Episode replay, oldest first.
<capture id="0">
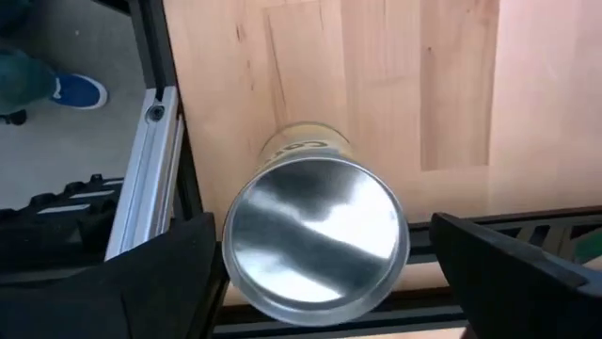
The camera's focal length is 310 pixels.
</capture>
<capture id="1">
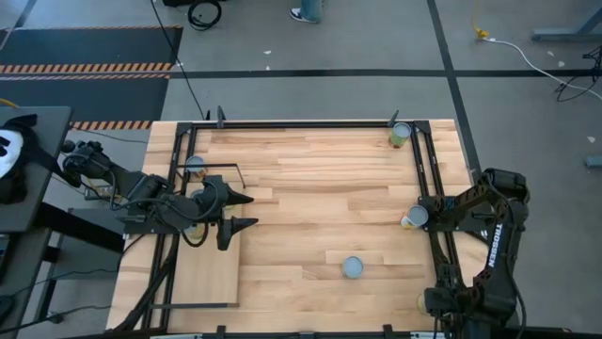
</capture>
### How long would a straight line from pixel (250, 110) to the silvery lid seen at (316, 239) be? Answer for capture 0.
approx 11.3 cm

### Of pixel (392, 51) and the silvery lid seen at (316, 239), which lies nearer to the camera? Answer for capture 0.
The closer one is the silvery lid seen at (316, 239).

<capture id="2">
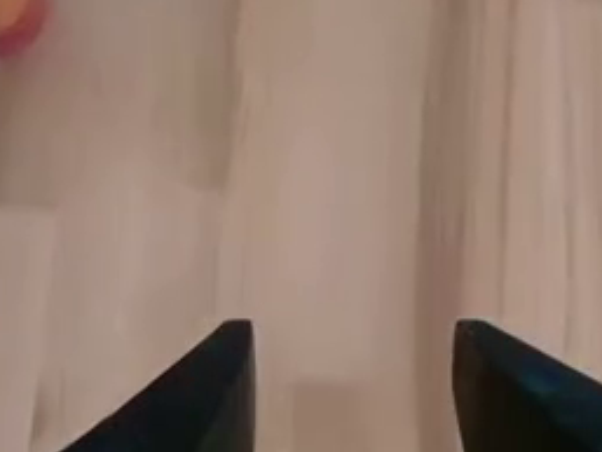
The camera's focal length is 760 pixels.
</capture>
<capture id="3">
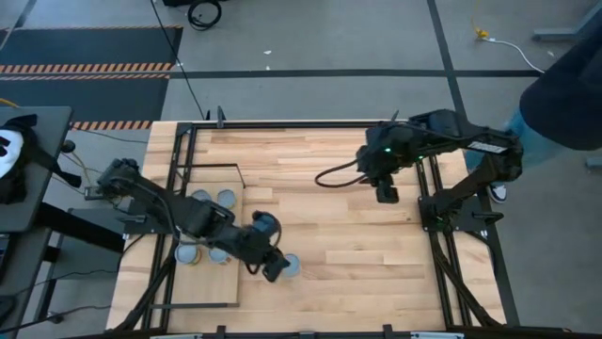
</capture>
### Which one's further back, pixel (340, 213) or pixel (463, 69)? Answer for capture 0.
My answer is pixel (463, 69).

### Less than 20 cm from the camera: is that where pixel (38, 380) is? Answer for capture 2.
No

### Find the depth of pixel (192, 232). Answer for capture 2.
Around 43.2 cm.

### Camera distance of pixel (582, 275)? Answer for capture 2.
I'd say 44.6 cm.

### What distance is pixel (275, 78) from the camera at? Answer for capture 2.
44.9 cm.

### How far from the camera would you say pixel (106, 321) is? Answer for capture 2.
The depth is 42.1 cm.

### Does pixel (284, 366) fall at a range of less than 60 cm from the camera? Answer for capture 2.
Yes

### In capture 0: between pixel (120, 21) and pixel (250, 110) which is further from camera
The more distant is pixel (120, 21).

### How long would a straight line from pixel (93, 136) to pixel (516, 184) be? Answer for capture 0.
Somewhere around 122.9 cm.

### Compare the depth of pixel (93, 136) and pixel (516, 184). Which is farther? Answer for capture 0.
Pixel (93, 136), I'd say.

